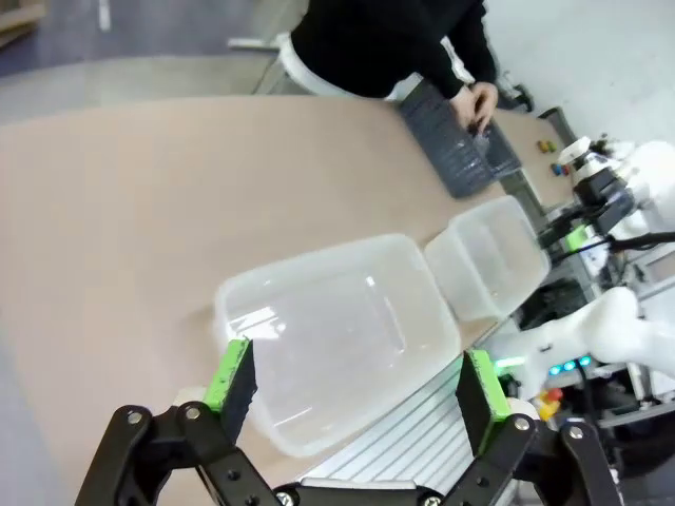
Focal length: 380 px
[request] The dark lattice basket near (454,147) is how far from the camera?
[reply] approx. 832 millimeters
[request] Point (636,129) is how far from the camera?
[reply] approx. 2100 millimeters
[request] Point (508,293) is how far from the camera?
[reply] approx. 852 millimeters
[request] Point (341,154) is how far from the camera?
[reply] approx. 729 millimeters
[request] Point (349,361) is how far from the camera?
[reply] approx. 555 millimeters
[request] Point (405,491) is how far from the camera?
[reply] approx. 72 millimeters
